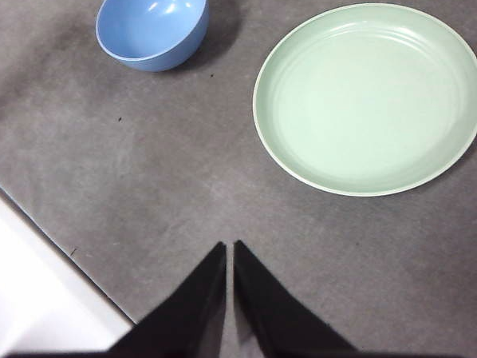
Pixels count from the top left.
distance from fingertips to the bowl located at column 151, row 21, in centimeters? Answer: About 41.1 centimeters.
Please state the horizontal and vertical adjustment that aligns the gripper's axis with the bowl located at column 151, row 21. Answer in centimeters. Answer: Left: 9.7 centimeters and up: 7.7 centimeters.
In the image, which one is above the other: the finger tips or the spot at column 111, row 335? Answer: The finger tips.
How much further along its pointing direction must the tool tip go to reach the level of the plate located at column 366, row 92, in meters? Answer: About 0.251 meters.
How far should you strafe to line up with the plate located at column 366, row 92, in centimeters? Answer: Right: 13.5 centimeters.
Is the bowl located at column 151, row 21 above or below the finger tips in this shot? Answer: Above.
